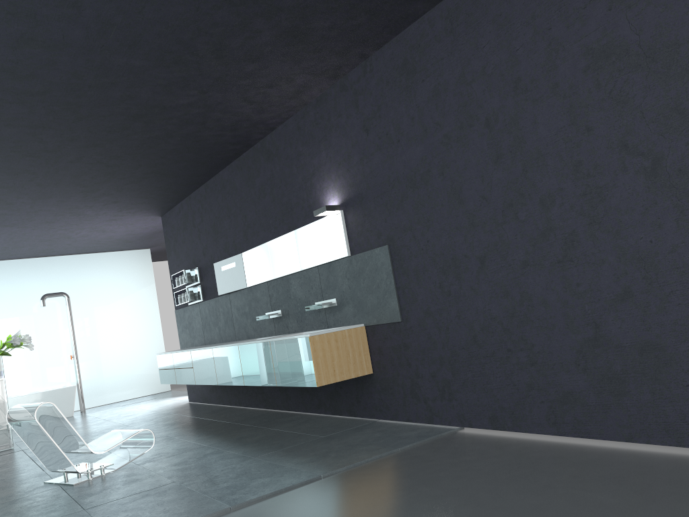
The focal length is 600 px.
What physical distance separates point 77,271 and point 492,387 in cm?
1241

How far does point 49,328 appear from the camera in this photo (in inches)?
559

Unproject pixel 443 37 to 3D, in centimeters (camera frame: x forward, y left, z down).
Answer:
(527, -87, -207)

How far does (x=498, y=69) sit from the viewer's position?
189 inches

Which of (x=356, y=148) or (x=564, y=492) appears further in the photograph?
(x=356, y=148)

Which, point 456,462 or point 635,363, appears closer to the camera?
point 635,363

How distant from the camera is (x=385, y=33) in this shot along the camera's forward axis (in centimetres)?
567

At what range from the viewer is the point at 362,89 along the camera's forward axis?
6290 millimetres

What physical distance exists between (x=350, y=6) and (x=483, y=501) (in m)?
3.99

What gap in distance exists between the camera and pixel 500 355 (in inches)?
200

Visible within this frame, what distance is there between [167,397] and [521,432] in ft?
34.5

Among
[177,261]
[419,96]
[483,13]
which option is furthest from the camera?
[177,261]

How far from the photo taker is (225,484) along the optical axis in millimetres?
4980

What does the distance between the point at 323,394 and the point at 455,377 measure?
2441 mm

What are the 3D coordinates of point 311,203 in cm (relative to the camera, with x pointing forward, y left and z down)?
(736, 41, -84)

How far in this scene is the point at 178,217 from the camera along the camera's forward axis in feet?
37.1

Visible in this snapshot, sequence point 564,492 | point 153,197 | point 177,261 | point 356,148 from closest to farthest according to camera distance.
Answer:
point 564,492 < point 356,148 < point 153,197 < point 177,261

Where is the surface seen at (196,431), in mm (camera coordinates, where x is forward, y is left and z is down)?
(8082, 2001, 2162)

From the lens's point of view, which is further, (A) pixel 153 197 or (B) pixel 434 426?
(A) pixel 153 197

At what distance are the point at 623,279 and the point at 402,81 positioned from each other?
9.35ft

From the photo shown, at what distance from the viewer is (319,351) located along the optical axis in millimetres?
6293

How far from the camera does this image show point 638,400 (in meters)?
4.11

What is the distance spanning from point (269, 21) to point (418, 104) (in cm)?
154
